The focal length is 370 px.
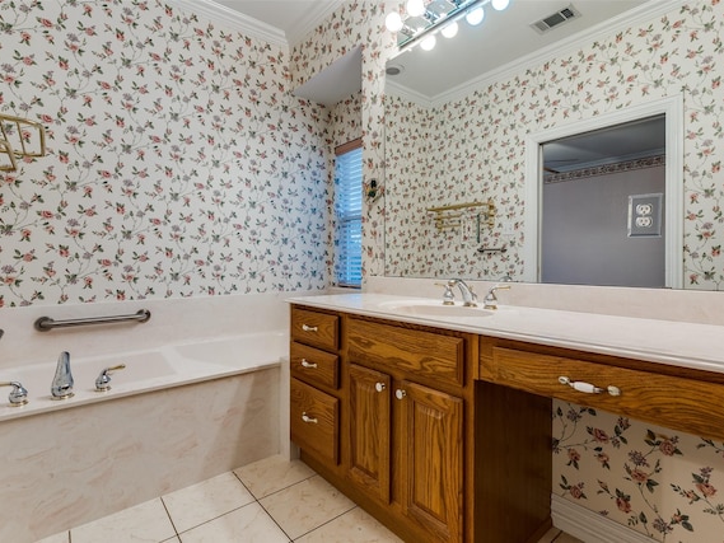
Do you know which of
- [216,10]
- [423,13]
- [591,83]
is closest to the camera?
[591,83]

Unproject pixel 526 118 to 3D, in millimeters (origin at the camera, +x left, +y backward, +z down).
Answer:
(-688, -1557, -638)

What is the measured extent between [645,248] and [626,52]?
676 millimetres

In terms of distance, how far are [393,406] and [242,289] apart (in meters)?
1.69

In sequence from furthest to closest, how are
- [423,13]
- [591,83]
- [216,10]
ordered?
[216,10] → [423,13] → [591,83]

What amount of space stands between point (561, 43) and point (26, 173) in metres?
2.60

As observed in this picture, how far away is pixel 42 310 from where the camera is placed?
2014 mm

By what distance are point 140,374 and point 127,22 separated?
207 cm

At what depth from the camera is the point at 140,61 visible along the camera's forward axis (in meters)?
2.26

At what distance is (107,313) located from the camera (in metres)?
2.19

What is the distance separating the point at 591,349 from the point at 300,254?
238 cm

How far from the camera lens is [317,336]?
67.0 inches

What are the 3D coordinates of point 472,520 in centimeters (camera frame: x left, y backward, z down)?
(-33, -111, 75)

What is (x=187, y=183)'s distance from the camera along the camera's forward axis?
2.44 metres

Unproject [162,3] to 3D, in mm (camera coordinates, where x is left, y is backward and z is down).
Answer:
(1228, -2319, -1652)

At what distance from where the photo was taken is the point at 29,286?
1.99 meters

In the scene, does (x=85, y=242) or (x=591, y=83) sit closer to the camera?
(x=591, y=83)

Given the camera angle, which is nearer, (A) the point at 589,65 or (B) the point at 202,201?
(A) the point at 589,65

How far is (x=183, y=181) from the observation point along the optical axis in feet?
7.96

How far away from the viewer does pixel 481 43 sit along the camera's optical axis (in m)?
1.70

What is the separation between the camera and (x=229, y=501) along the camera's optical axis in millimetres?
1653

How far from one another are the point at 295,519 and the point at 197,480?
578 mm

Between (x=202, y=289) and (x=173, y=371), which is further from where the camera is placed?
(x=202, y=289)
